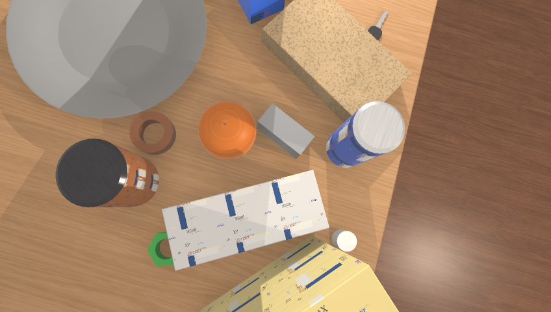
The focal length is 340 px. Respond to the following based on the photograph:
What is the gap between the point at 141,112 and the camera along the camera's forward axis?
17.98 inches

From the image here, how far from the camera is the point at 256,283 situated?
374mm

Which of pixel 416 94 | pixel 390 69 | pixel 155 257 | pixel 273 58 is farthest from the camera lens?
pixel 416 94

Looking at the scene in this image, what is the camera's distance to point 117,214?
43.6 centimetres

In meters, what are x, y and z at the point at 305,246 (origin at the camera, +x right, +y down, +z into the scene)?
(0.035, 0.108, 0.407)

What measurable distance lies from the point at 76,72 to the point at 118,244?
23.4 centimetres

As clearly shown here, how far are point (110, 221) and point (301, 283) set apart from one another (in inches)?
10.98

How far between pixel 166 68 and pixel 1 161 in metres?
0.239

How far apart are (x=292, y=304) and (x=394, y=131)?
19.0cm

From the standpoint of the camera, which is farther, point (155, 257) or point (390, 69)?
point (390, 69)

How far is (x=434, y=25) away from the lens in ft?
5.010

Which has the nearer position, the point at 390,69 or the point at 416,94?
the point at 390,69

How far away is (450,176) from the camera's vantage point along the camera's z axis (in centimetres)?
143.1

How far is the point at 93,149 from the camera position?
1.070 feet

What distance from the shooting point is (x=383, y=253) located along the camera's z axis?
53.81 inches

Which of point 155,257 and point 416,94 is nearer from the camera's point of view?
point 155,257

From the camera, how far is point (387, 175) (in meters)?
0.466

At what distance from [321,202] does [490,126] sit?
4.690 feet

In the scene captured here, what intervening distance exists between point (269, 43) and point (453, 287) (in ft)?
4.396

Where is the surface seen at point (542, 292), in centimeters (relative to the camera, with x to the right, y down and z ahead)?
(108.2, 55.5, 138.5)

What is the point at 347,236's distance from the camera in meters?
0.422

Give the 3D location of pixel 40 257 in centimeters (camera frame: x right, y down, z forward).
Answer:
(-29.1, 12.5, 42.3)

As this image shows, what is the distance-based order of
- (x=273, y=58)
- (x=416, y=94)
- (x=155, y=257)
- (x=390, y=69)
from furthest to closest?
1. (x=416, y=94)
2. (x=273, y=58)
3. (x=390, y=69)
4. (x=155, y=257)
